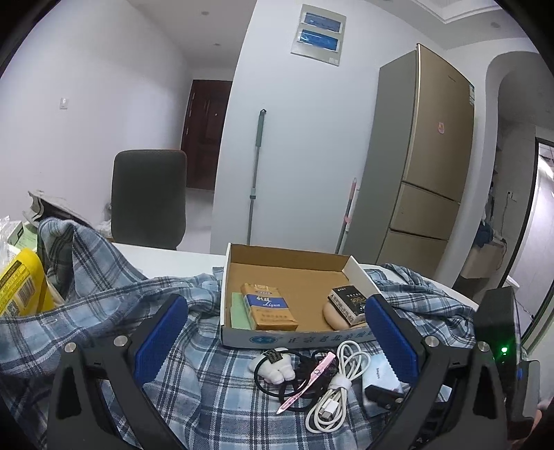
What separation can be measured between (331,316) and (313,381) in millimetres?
118

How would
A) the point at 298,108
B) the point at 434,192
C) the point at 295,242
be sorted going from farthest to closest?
the point at 295,242 > the point at 298,108 > the point at 434,192

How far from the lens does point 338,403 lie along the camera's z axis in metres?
0.152

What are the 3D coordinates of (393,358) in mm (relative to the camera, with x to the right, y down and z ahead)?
(51, 55, 71)

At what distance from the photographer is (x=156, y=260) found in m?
0.350

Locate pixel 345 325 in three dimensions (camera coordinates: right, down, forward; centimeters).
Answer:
(9.2, 12.5, 25.9)

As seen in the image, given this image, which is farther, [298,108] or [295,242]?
[295,242]

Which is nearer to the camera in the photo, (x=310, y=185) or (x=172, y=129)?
(x=310, y=185)

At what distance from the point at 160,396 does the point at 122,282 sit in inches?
5.22

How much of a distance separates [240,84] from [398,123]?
3.108 feet

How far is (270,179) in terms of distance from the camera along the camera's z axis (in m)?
1.307

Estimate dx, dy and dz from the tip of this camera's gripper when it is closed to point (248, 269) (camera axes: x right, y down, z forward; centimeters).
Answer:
(-4.9, 2.9, 23.5)

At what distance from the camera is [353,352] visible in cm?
23.7

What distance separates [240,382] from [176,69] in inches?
145.39

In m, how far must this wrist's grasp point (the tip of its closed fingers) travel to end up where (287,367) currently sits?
0.111

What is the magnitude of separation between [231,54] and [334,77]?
2.483 m

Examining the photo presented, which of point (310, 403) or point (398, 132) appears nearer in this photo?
point (310, 403)

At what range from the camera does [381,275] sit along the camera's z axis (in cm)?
44.9

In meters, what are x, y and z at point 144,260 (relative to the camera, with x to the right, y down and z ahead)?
(-0.247, 0.050, 0.341)

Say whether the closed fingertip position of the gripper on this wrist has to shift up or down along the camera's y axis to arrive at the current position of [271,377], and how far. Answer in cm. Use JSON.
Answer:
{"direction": "down", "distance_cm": 10.3}

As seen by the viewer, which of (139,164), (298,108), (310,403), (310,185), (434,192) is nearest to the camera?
(310,403)

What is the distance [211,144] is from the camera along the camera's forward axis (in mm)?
3501

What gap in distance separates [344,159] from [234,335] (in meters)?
1.330

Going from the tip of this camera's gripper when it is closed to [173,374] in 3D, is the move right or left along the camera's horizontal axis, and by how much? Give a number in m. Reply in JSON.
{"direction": "left", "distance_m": 0.097}

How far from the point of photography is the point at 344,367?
0.191 meters

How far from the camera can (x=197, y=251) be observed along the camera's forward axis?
1.875m

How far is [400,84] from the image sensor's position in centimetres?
82.8
